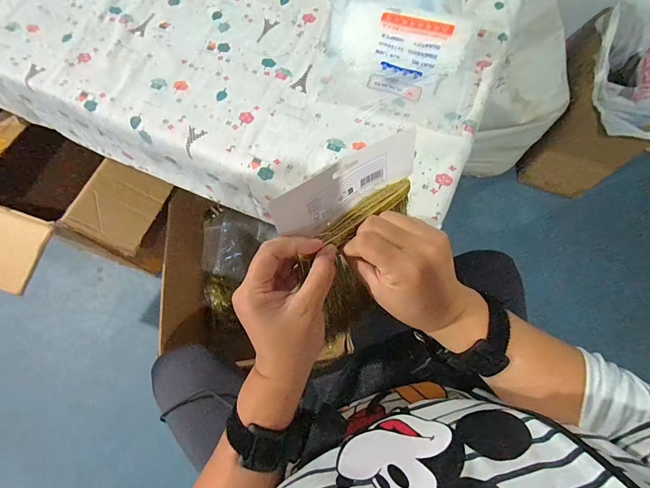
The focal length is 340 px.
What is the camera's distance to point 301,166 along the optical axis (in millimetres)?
437

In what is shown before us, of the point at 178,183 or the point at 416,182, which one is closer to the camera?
the point at 416,182

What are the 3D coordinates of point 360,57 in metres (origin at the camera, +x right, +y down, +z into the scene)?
(0.053, -0.274, 0.491)

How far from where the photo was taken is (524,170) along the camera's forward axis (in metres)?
1.271

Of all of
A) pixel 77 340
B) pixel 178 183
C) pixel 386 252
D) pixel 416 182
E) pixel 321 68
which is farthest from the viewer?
pixel 77 340

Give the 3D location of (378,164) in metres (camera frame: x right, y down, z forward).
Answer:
(0.052, -0.077, 0.325)

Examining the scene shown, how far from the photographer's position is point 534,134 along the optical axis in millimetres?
1097

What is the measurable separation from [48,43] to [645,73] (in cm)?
155.6

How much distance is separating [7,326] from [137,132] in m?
1.213

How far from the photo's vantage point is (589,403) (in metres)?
0.282

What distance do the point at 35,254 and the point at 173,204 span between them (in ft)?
1.092

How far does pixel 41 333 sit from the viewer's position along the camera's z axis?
1129 mm

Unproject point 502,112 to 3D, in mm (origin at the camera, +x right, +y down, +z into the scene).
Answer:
(501, -373, 946)

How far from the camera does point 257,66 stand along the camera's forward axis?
0.500m

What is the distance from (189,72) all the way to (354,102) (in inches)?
9.94

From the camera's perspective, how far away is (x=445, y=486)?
0.228m

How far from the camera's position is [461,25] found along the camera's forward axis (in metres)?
0.491

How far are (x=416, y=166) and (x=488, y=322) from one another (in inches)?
8.80

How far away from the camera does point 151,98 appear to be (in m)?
0.480

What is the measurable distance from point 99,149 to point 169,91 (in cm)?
23.2

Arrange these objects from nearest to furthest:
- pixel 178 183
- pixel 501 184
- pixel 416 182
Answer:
1. pixel 416 182
2. pixel 178 183
3. pixel 501 184

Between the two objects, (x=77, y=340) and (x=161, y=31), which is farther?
(x=77, y=340)
